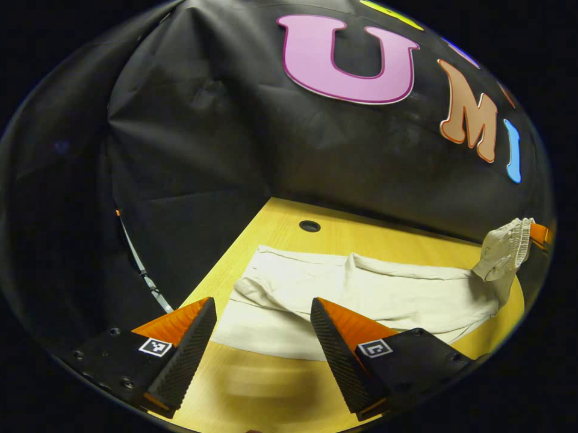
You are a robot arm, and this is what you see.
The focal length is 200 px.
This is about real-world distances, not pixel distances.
need distance pixel x=333, y=347 to pixel x=362, y=329

approximately 2.1 cm

Where along the depth axis is pixel x=353, y=314, counting from the camera?

approximately 11.0 cm

I'm wondering how far pixel x=332, y=352 is from pixel x=334, y=341.

approximately 0.9 cm

